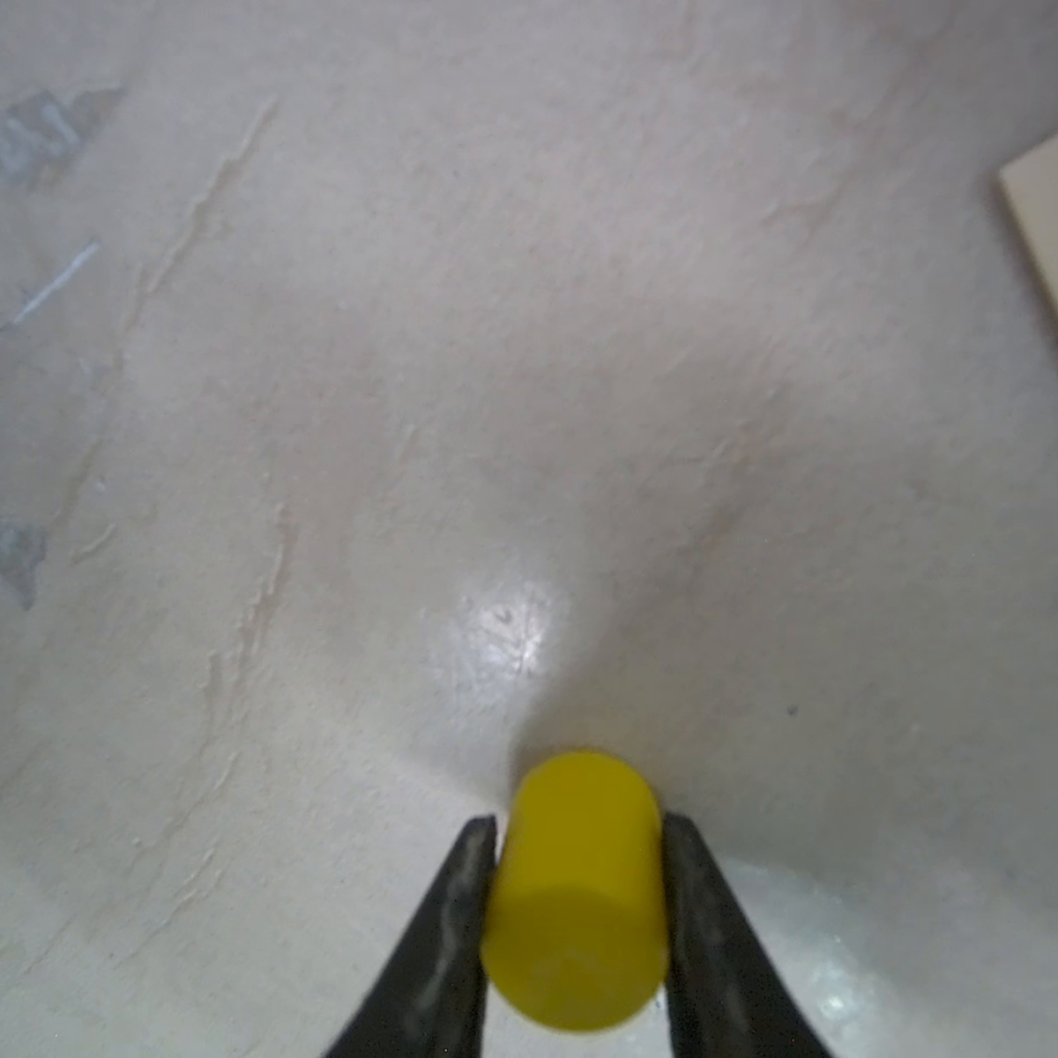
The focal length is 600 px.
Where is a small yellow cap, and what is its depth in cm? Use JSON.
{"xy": [575, 916], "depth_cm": 7.6}
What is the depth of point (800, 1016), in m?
0.060
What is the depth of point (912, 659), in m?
0.086
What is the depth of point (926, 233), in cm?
7.4
